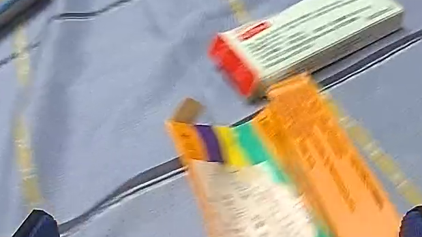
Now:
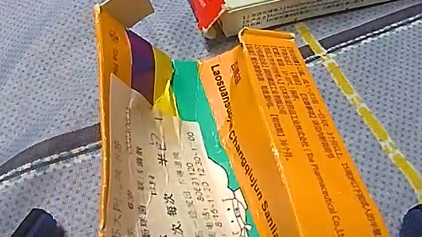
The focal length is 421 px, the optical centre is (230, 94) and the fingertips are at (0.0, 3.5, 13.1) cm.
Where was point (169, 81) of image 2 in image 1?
[234, 143]
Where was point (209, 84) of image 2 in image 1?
[260, 133]
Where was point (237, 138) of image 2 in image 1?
[288, 161]
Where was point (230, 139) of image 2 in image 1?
[285, 164]
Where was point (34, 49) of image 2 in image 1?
[114, 114]
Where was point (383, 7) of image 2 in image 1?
[364, 51]
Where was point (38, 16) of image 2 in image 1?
[110, 90]
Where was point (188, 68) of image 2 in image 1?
[244, 128]
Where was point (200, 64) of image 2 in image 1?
[250, 122]
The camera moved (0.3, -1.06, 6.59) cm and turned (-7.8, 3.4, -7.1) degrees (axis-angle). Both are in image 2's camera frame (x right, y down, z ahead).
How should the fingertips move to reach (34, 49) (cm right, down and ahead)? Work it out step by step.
Match in image 1: (114, 114)
Lens distortion: too large to triangulate
Estimated depth ≈ 15.3 cm
Right of the camera ≈ -7.8 cm
Down from the camera ≈ -1.8 cm
Offset = (right, down, depth) - fingertips = (-7.8, -1.8, 15.3) - (0.0, 3.5, 13.1) = (-7.8, -5.3, 2.2) cm
Is that point where the fingertips would close? no
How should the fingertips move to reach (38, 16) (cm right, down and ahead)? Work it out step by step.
Match in image 1: (110, 90)
Lens distortion: too large to triangulate
Estimated depth ≈ 16.5 cm
Right of the camera ≈ -8.2 cm
Down from the camera ≈ -3.4 cm
Offset = (right, down, depth) - fingertips = (-8.2, -3.4, 16.5) - (0.0, 3.5, 13.1) = (-8.2, -6.9, 3.4) cm
Is that point where the fingertips would close? no
